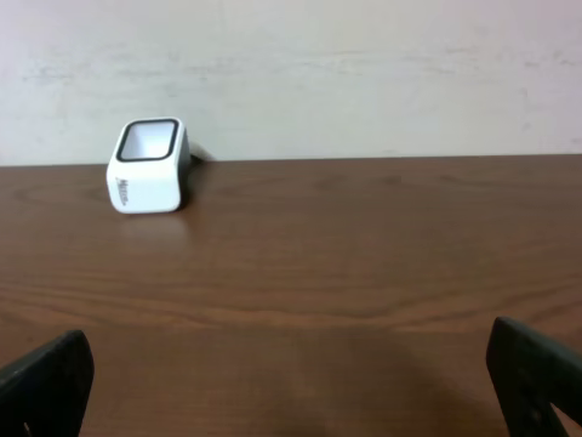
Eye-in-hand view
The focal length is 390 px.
1. Ranking point [224, 54] and point [238, 402] by distance from the camera, which comes out farther?
Point [224, 54]
2. Ranking point [428, 249] and point [564, 323] by distance from the camera, which comes out farther?
Point [428, 249]
3. Ranking point [97, 57] and point [203, 217] by distance from the camera, which comes out farther?
Point [97, 57]
4. From this vantage point, how far off is point [28, 234]?
About 18.4 inches
